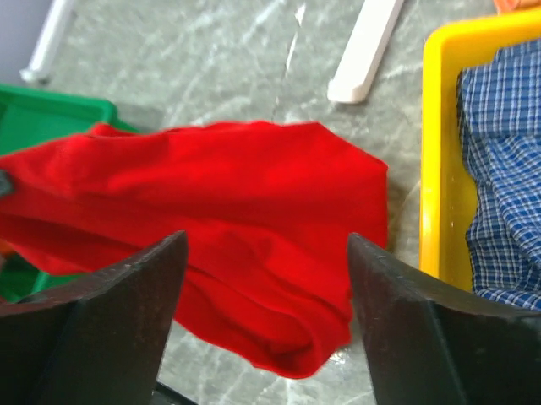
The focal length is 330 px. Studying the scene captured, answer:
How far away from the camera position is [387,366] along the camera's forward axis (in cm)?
9.5

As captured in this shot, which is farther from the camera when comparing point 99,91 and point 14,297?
point 99,91

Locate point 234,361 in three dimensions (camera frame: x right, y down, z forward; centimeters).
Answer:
(-3.9, 14.8, 30.3)

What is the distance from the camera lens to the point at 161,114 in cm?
42.0

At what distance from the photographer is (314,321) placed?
22.5cm

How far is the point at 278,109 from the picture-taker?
348 millimetres

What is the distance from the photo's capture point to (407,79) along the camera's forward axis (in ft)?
0.98

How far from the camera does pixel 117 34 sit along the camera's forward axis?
0.50m

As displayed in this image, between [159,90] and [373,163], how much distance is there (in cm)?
31.7

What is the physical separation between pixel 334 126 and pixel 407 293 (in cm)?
25.5

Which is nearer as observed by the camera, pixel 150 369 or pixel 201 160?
pixel 150 369

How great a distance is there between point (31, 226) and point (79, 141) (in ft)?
0.21

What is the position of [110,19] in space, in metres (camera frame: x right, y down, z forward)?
(-0.263, -0.286, 0.519)

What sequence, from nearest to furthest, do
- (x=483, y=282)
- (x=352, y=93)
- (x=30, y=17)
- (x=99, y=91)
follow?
(x=483, y=282) < (x=352, y=93) < (x=99, y=91) < (x=30, y=17)

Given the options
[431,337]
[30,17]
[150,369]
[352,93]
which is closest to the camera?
[431,337]

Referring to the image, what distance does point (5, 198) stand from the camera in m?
0.18

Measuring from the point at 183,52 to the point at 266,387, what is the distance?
1.312ft

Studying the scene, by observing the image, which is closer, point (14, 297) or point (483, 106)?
point (483, 106)

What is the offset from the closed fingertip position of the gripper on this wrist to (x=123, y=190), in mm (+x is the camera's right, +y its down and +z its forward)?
(-83, -24, 41)

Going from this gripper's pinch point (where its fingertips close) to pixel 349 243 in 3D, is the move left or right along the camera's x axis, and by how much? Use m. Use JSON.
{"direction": "right", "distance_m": 0.039}

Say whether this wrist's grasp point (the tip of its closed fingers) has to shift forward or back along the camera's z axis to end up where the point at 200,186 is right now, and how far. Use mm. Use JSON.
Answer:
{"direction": "forward", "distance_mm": 53}

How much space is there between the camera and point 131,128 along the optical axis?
41.2cm

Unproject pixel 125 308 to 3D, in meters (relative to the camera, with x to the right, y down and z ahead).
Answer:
(-0.042, 0.030, 0.091)

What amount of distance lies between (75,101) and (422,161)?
1.307 feet

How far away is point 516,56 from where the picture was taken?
0.729 ft

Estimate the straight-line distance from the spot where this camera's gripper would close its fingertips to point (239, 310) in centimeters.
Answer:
10.4

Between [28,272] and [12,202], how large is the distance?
30.4cm
